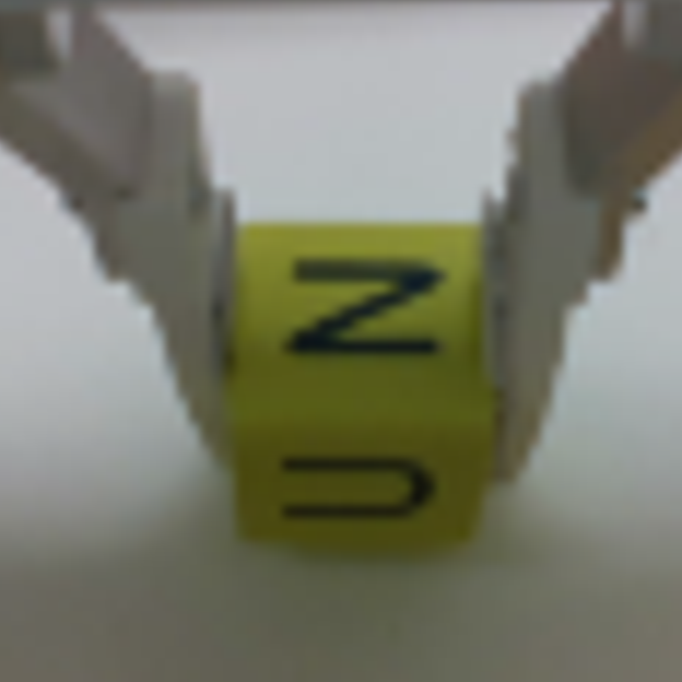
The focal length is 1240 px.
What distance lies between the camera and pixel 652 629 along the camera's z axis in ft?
0.599

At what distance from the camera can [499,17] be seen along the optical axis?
263mm

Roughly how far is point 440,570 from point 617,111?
0.077m

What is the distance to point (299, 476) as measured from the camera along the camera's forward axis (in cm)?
19.1

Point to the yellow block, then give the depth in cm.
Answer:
(358, 405), 18.0 cm

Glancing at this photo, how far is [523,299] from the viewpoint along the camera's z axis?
0.170 metres

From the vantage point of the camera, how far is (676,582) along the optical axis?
0.187 m

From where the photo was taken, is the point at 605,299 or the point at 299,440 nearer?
the point at 299,440

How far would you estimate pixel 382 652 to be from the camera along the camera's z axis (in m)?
0.180

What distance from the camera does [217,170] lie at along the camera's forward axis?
23.5 cm

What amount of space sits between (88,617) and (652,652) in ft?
0.274

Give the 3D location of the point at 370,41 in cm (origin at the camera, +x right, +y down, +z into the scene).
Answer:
(0.6, -6.1, 25.8)

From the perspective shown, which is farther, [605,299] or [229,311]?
[605,299]

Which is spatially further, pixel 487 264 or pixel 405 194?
pixel 405 194

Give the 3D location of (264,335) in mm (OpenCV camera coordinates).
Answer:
(-11, -1, 185)

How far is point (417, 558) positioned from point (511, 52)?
11.7 centimetres

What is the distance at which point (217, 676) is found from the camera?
0.583 feet

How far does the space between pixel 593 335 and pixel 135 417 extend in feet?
0.262
